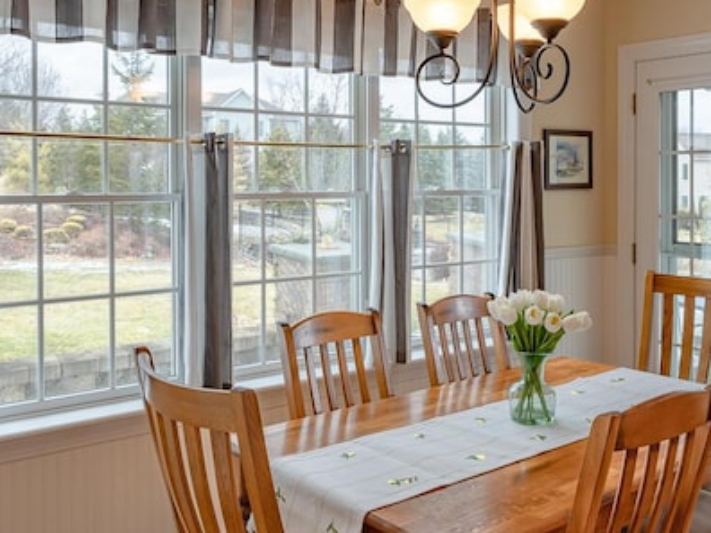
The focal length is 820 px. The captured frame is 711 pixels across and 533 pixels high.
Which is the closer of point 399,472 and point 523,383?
point 399,472

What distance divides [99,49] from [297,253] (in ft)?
3.47

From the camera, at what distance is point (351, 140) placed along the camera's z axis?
134 inches

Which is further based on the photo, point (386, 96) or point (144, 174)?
point (386, 96)

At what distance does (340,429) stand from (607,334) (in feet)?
8.56

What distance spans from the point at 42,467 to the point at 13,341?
42 cm

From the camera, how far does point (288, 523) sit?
185cm

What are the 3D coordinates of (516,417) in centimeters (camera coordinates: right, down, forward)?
(45, 42, 226)

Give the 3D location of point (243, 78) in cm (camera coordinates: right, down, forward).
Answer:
(-42, -72, 311)

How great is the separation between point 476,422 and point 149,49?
1.61 meters

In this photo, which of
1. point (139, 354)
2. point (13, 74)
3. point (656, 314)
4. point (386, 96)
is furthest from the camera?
point (656, 314)

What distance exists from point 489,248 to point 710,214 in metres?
1.08

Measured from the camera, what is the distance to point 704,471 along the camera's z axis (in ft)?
5.59

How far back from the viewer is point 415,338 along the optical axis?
3723 mm

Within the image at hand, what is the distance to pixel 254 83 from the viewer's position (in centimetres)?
314

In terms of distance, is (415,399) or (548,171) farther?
(548,171)

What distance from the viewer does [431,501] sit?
1739mm

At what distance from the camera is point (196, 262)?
9.48ft

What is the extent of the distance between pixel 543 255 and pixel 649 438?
7.83 feet

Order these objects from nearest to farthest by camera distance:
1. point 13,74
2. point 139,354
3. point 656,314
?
point 139,354
point 13,74
point 656,314

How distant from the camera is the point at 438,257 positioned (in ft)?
12.4

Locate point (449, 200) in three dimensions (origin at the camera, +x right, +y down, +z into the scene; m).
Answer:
(0.44, -0.31, 3.79)

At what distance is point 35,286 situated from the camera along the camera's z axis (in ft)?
8.95
